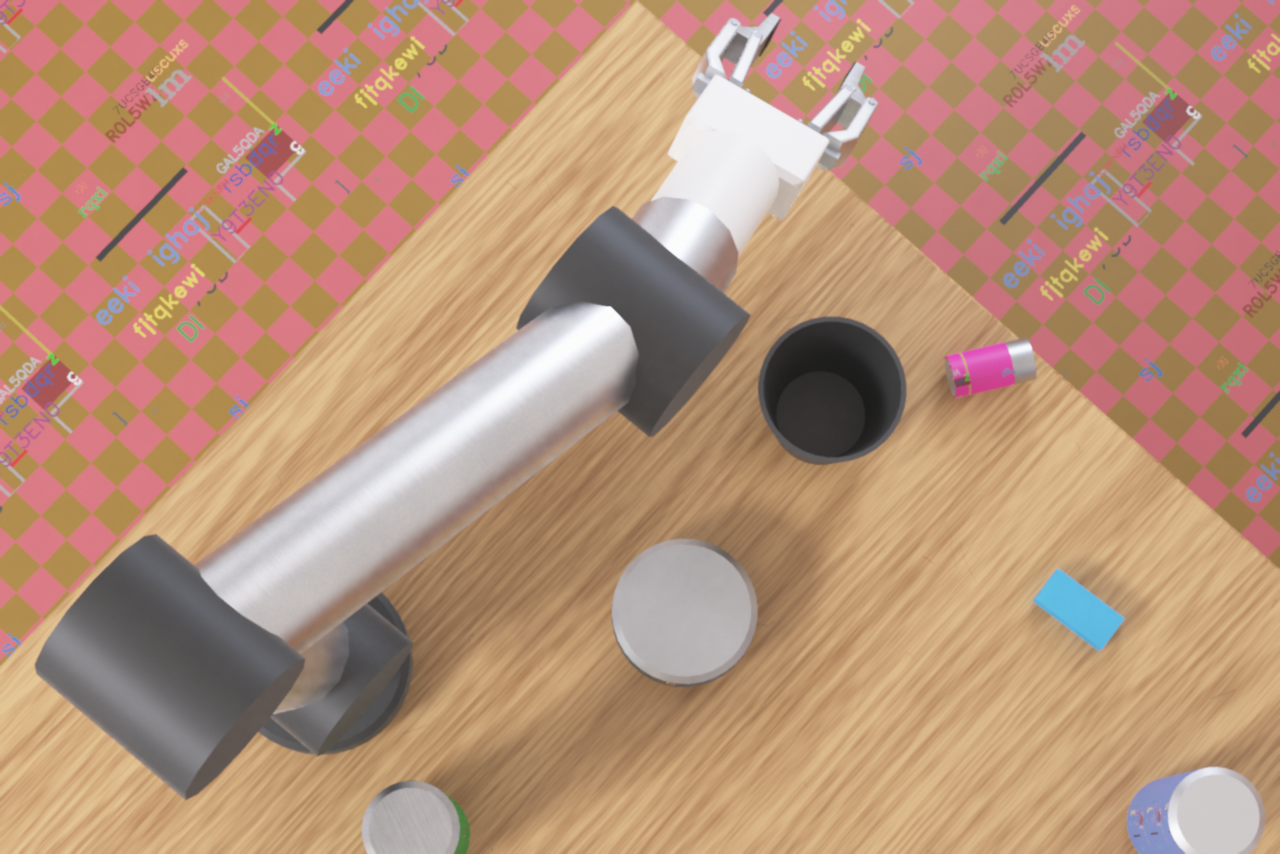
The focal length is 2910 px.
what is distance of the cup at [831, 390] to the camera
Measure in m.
Approx. 1.75 m
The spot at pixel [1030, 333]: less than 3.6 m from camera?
Yep
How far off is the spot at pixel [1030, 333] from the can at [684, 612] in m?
Approx. 0.77 m
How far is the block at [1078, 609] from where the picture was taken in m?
Approx. 1.72 m
